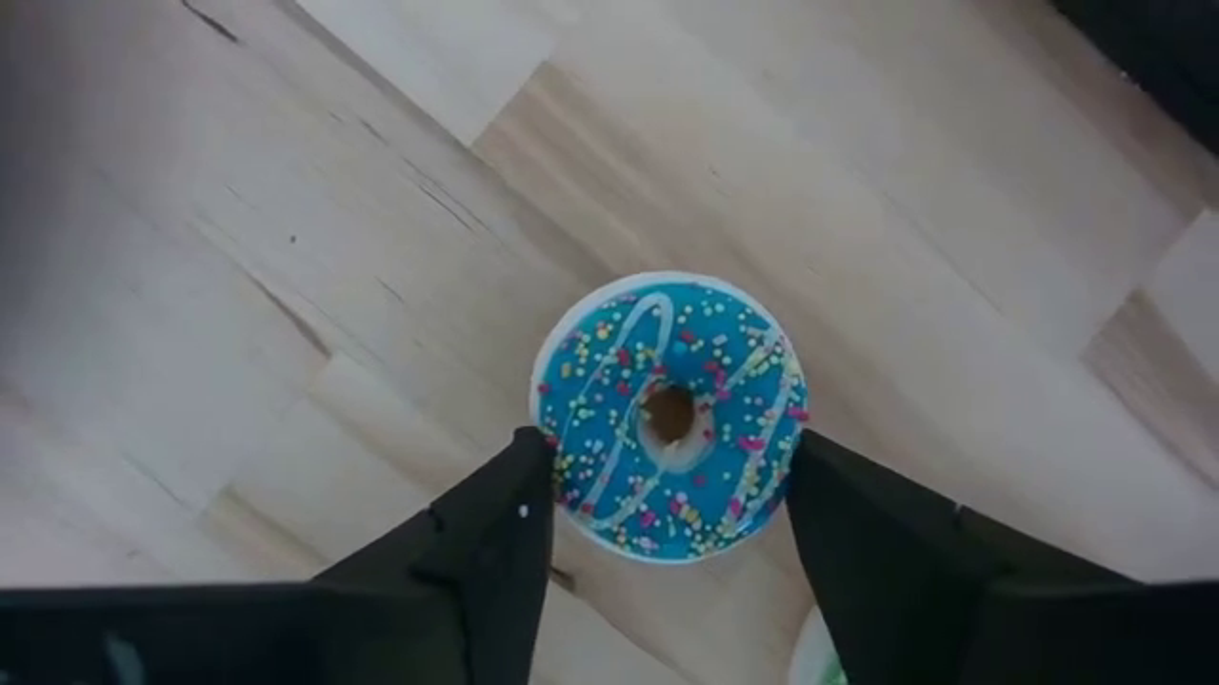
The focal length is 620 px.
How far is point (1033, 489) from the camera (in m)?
0.117
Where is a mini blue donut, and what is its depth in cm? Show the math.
Pixel: (600, 419)
Endpoints: (628, 278), (720, 552)
Size in pixels = √((720 - 628)² + (552 - 278)²) = 289 px
Actual size ≈ 4.5 cm
Depth = focal length · actual size / size in pixels = 620 · 4.5 / 289 = 9.7 cm
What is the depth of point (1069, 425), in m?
0.117
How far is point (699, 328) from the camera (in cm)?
9.3
